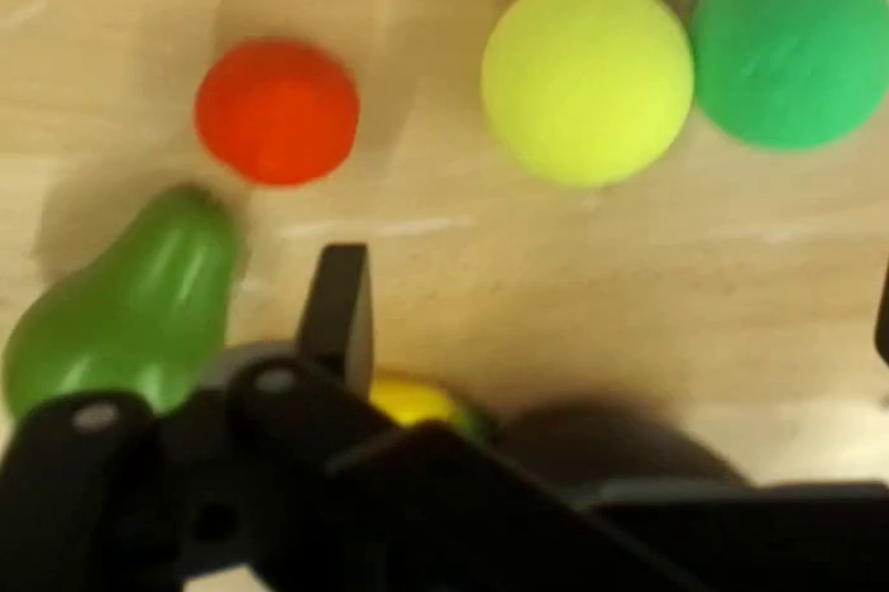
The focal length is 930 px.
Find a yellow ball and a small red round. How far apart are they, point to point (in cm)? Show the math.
Yellow ball: pixel (588, 80), depth ≈ 25.6 cm
Small red round: pixel (277, 111), depth ≈ 25.3 cm
Gap in the image plane ≈ 8.5 cm
Depth gap = 25.6 - 25.3 = 0.3 cm
Straight-line distance = √(gap in the image plane² + depth gap²) = √(8.5² + 0.3²) = 8.5 cm
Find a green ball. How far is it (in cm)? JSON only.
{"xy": [796, 49], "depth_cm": 25.7}
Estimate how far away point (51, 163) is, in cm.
28.6
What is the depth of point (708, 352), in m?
0.359
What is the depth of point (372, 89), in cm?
29.2
